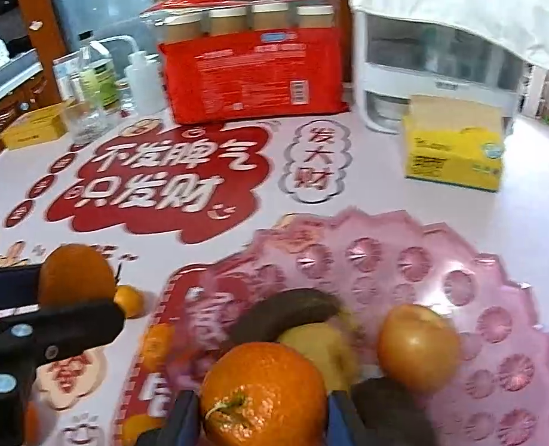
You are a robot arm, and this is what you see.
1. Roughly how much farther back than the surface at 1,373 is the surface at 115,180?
43.5cm
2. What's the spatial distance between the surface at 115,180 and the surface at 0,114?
138.4cm
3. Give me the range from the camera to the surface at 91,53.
63.4cm
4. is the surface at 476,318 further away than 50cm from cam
no
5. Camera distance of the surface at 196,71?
53.6cm
